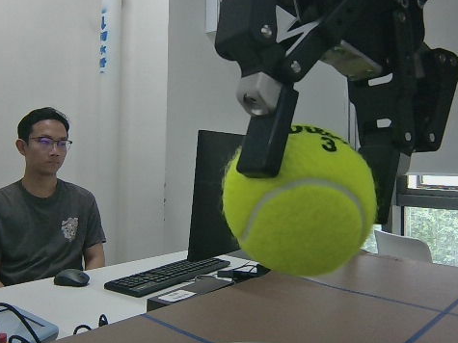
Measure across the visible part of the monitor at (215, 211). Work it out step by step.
Real size ~ 30.9 cm
Endpoints: (214, 255), (217, 132)
Size in pixels = sqrt((217 - 214)**2 + (255 - 132)**2) = 123 px
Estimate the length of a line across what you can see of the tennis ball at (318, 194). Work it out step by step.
Real size ~ 6.0 cm
Endpoints: (234, 235), (370, 170)
Size in pixels = sqrt((370 - 234)**2 + (235 - 170)**2) = 151 px
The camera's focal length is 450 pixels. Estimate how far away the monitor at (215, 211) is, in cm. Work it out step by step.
Distance = focal length * real size / size in pixels = 450 * 30.9 / 123 = 113.0 cm
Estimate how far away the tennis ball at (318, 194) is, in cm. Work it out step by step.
Distance = focal length * real size / size in pixels = 450 * 6.0 / 151 = 17.9 cm
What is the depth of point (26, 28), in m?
2.445
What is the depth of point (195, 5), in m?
2.563
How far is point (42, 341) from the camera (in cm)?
86.6
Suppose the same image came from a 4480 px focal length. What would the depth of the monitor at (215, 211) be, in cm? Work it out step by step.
Distance = focal length * real size / size in pixels = 4480 * 30.9 / 123 = 1125.5 cm
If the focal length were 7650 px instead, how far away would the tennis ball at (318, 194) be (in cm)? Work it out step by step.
Distance = focal length * real size / size in pixels = 7650 * 6.0 / 151 = 304.0 cm
